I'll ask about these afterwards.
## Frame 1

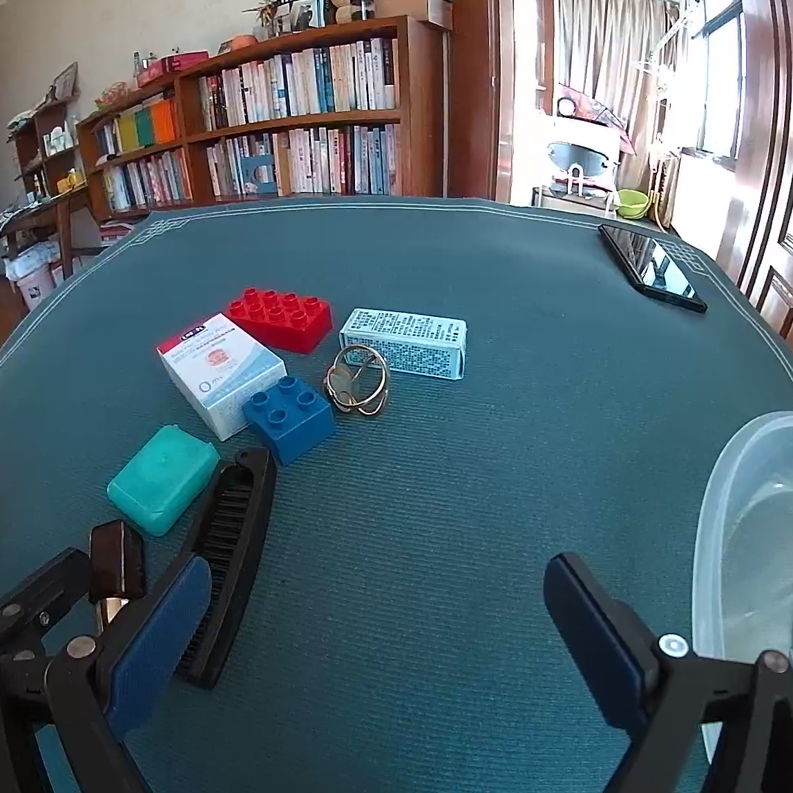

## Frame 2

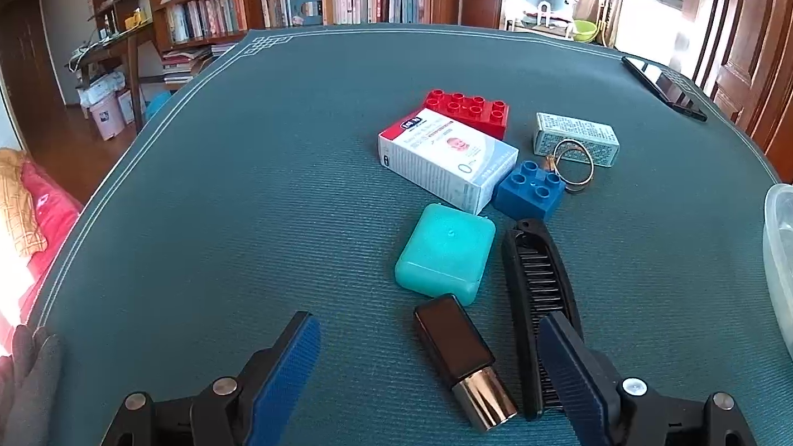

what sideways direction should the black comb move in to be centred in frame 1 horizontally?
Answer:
Right.
